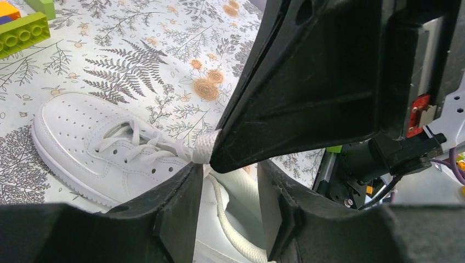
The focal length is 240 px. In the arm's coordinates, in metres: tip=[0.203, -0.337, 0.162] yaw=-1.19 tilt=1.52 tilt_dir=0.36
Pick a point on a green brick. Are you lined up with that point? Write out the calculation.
Green brick: at (26, 31)
Going straight down, the gripper lands at: (230, 163)
Gap right in the image ≈ -0.212 m
Gap up in the image ≈ 0.189 m
Image right, in the arm's axes = (cos(yaw), sin(yaw)) = (cos(-1.19), sin(-1.19)) = (0.372, -0.928)
Image up, in the arm's axes = (-sin(yaw), cos(yaw)) = (0.928, 0.372)
Move = gap right × image right + gap up × image up = -0.212 × (0.372, -0.928) + 0.189 × (0.928, 0.372) = (0.097, 0.267) m
New position = tip + move = (0.203, -0.337) + (0.097, 0.267) = (0.300, -0.070) m
Length of the move = √(0.097² + 0.267²) = 0.284 m
Lined up (within 0.02 m)? 0.284 ≥ 0.02, so no
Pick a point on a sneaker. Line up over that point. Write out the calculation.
Sneaker: at (103, 150)
Going straight down, the gripper lands at: (230, 163)
Gap right in the image ≈ -0.081 m
Gap up in the image ≈ 0.032 m
Image right, in the arm's axes = (cos(yaw), sin(yaw)) = (cos(-1.19), sin(-1.19)) = (0.372, -0.928)
Image up, in the arm's axes = (-sin(yaw), cos(yaw)) = (0.928, 0.372)
Move = gap right × image right + gap up × image up = -0.081 × (0.372, -0.928) + 0.032 × (0.928, 0.372) = (0.000, 0.087) m
New position = tip + move = (0.203, -0.337) + (0.000, 0.087) = (0.203, -0.250) m
Length of the move = √(0.000² + 0.087²) = 0.087 m
Lined up already (within 0.02 m)? 0.087 ≥ 0.02, so no
